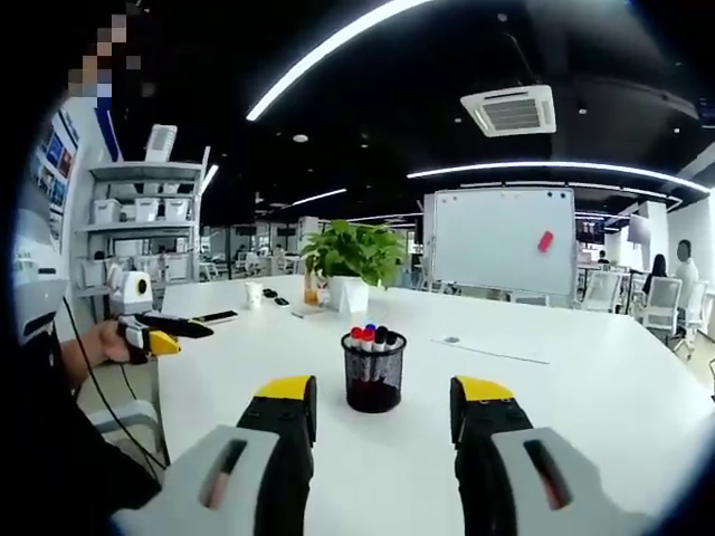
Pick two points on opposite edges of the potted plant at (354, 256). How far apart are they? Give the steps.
Actual size ≈ 25.1 cm
Endpoints: (332, 223), (373, 285)
Size in the image = sqrt((373 - 332)^2 + (285 - 223)^2) = 74 px
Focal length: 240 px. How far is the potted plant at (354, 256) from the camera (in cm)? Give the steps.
Distance = focal length * actual size / size in the image = 240 * 25.1 / 74 = 81.4 cm
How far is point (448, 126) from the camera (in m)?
2.52
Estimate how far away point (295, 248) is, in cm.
548.4
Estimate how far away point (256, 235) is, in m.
5.35
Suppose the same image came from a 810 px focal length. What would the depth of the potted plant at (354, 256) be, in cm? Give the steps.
Distance = focal length * actual size / size in the image = 810 * 25.1 / 74 = 274.7 cm
